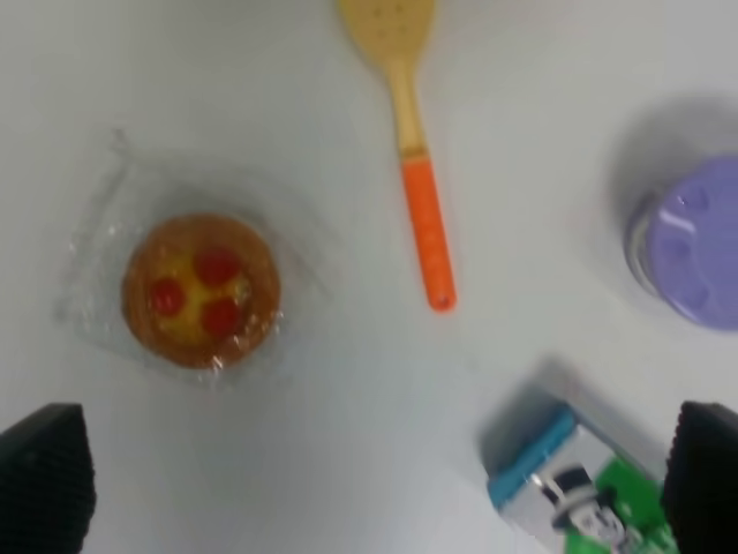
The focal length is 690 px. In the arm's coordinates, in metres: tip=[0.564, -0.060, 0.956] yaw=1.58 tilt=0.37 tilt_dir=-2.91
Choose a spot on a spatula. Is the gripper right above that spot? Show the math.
Spatula: at (412, 151)
Where the gripper would land: (413, 331)
Gap right in the picture ≈ 0.000 m
Gap up in the picture ≈ 0.084 m
Picture right, in the arm's axes = (cos(yaw), sin(yaw)) = (cos(1.58), sin(1.58)) = (-0.009, 1.000)
Picture up, in the arm's axes = (-sin(yaw), cos(yaw)) = (-1.000, -0.009)
Move = gap right × picture right + gap up × picture up = 0.000 × (-0.009, 1.000) + 0.084 × (-1.000, -0.009) = (-0.084, -0.001) m
New position = tip + move = (0.564, -0.060) + (-0.084, -0.001) = (0.480, -0.061) m
Distance to move = √((-0.084)² + (-0.001)²) = 0.084 m
Lined up (within 0.02 m)? 0.084 ≥ 0.02, so no
